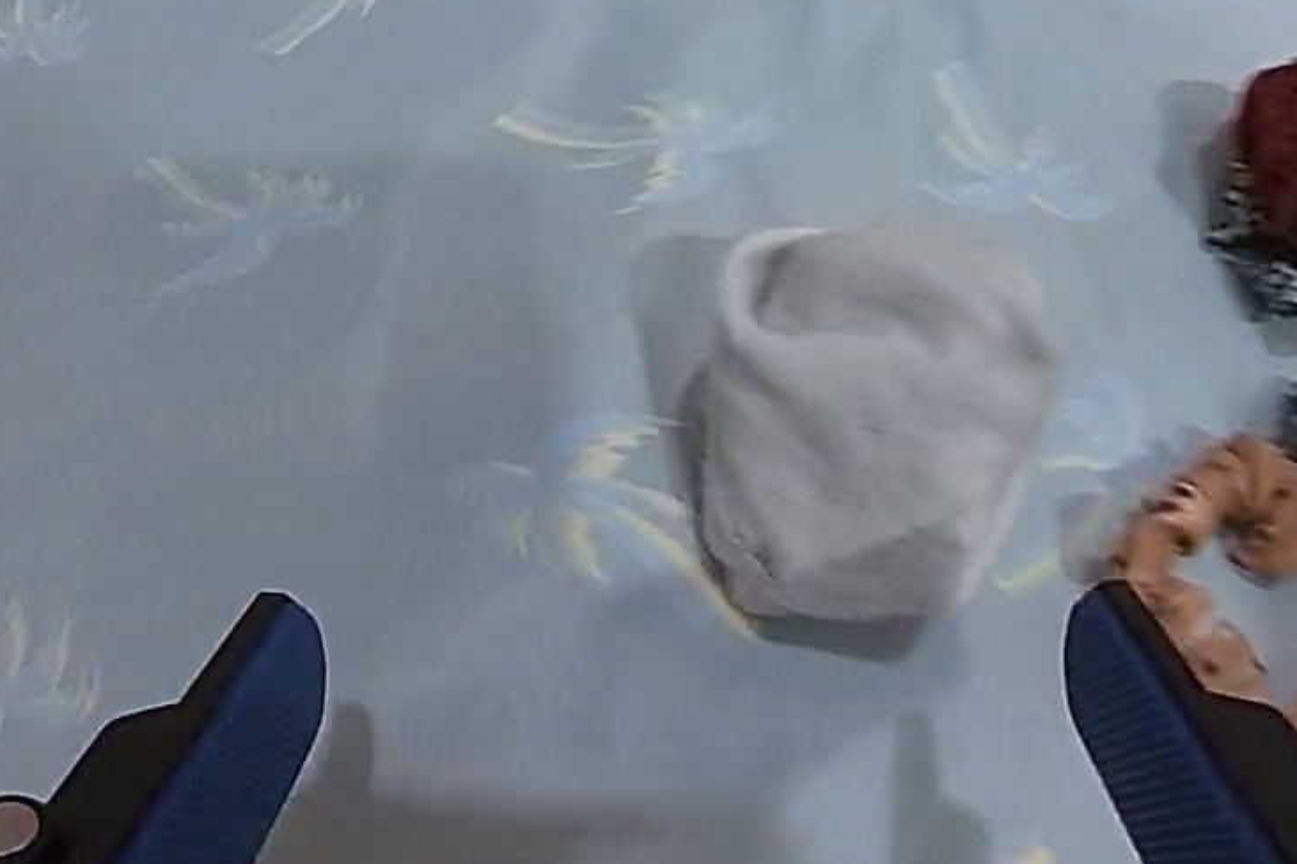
For the balled grey sock, the width is 2.0 inches.
Taking depth into account, the counter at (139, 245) and the balled grey sock at (859, 423) are 6.2 inches apart.
Given the balled grey sock and the counter, the farther one from the lens is the counter.
